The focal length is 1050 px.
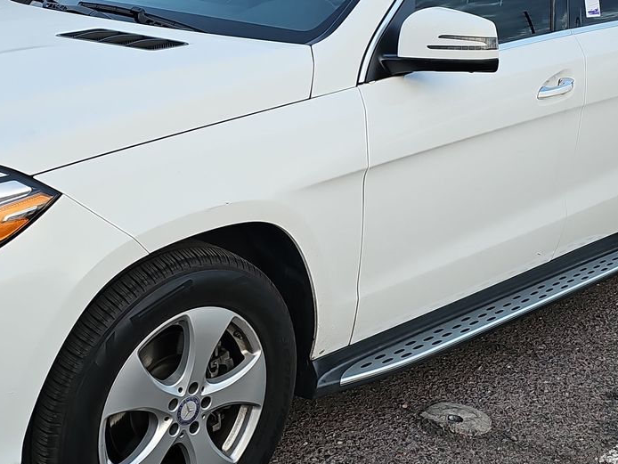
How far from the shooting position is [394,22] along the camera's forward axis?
316 cm

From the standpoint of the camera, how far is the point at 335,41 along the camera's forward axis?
3.00 m

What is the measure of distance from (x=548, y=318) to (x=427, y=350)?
54.3 inches

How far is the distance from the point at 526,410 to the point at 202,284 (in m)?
1.62

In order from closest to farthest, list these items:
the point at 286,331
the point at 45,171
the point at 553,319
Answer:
the point at 45,171, the point at 286,331, the point at 553,319

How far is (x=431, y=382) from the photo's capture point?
3.92 meters

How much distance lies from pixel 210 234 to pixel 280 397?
0.54 metres

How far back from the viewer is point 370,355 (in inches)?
129

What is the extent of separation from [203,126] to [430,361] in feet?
5.92

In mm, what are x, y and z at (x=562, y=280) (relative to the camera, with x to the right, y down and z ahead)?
(962, 186, 4071)

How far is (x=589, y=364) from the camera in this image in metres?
4.15

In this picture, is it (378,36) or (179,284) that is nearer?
(179,284)

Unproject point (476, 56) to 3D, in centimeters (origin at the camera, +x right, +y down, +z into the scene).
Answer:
(47, -50, 299)

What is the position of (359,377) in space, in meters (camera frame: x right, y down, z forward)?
(0.15, 0.44, 3.18)

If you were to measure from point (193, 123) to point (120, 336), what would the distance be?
57cm

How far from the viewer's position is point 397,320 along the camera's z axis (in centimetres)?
334

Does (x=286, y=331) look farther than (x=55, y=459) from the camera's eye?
Yes

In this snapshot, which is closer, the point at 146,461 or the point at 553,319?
the point at 146,461

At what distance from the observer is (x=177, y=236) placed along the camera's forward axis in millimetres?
2535

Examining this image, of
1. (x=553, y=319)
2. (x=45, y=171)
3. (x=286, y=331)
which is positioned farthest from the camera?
(x=553, y=319)

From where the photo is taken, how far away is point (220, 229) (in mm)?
2700

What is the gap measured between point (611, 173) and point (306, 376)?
170 centimetres

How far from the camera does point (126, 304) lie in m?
2.45
